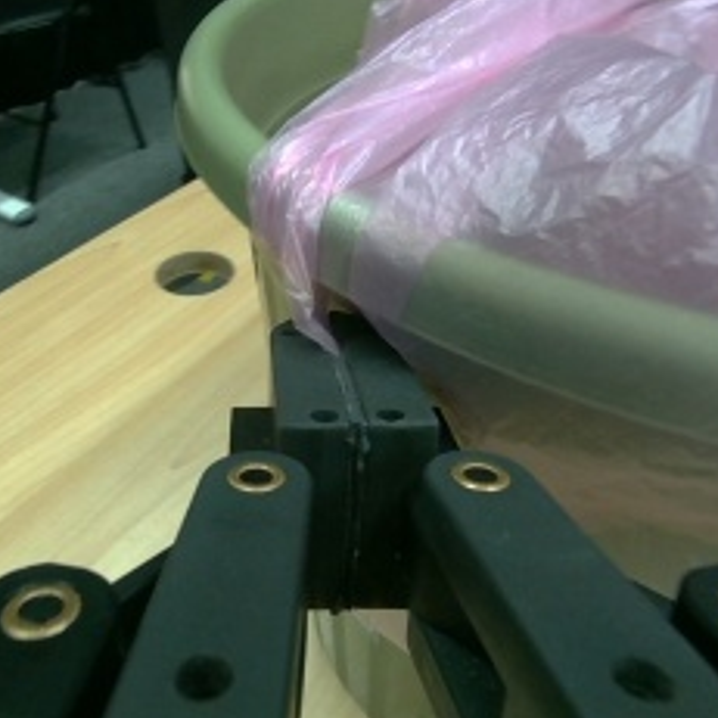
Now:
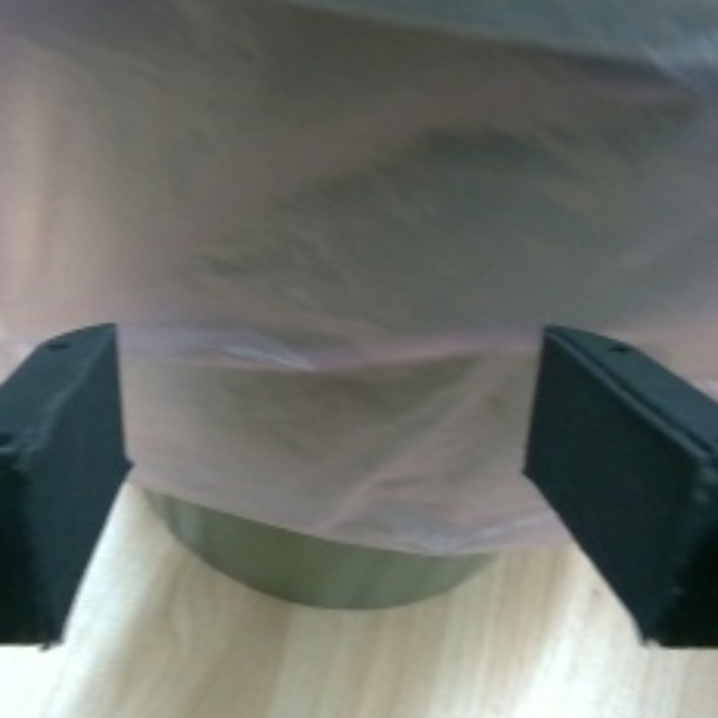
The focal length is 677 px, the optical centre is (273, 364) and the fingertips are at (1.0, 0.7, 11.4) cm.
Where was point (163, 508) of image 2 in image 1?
[335, 661]
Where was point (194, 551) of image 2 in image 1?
[360, 705]
